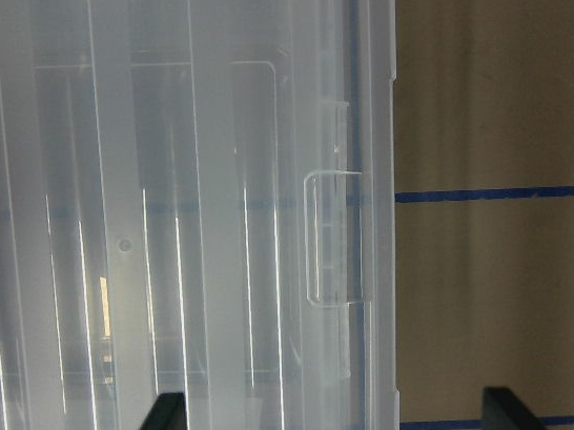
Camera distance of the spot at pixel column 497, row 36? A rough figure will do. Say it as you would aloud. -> Four hundred sixty-nine millimetres
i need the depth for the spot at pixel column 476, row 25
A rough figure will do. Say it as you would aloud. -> Four hundred sixty-eight millimetres
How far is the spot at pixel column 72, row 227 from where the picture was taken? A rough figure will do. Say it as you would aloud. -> Three hundred twenty-three millimetres
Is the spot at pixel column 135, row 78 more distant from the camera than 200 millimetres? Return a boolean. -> True
